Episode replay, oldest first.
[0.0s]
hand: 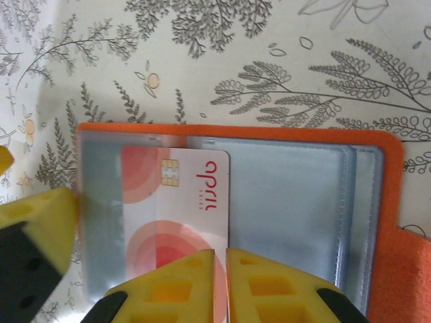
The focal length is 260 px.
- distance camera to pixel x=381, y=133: 3.2 inches
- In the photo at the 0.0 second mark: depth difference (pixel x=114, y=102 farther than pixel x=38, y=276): 1.2 inches
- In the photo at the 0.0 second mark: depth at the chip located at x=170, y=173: 4.8 inches
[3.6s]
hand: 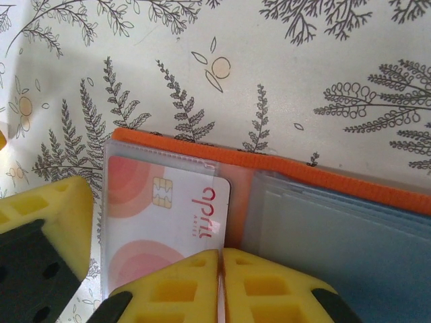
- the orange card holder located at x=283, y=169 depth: 3.4 inches
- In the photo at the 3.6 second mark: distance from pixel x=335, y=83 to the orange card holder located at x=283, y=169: 1.2 inches
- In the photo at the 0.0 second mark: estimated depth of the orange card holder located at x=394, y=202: 3.2 inches
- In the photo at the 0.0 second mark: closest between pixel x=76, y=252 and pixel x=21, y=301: pixel x=21, y=301
